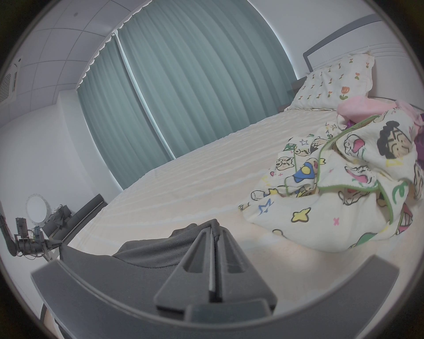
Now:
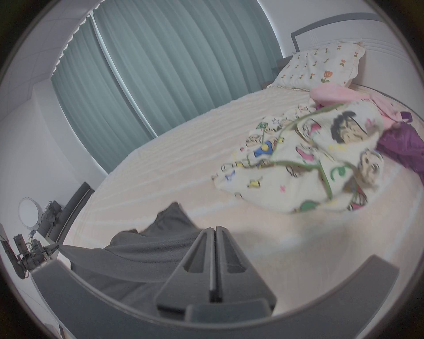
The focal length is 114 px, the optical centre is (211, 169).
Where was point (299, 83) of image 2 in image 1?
[317, 102]
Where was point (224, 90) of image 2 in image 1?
[242, 115]
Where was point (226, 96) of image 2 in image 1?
[244, 120]
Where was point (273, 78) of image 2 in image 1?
[290, 100]
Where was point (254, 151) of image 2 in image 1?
[294, 176]
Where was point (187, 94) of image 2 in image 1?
[206, 119]
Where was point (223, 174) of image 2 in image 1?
[256, 203]
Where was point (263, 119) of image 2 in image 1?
[290, 140]
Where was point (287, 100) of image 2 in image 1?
[309, 120]
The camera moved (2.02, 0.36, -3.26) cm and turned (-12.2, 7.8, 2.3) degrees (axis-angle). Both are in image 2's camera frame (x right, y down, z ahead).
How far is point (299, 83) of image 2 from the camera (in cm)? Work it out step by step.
In image 1: (317, 102)
Lens distortion: too large to triangulate
Estimated depth ≈ 45.5 cm
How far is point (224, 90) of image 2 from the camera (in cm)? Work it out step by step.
In image 1: (242, 115)
Lens distortion: too large to triangulate
Estimated depth ≈ 109.5 cm
